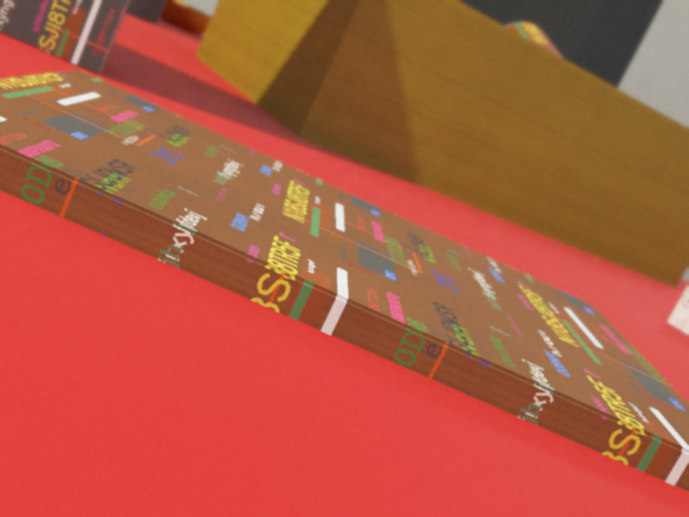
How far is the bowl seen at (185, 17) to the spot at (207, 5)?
3231 mm

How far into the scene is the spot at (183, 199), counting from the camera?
241 mm

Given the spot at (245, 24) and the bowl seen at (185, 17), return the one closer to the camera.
The spot at (245, 24)

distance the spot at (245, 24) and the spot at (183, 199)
495 mm

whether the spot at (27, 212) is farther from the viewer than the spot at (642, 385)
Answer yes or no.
No

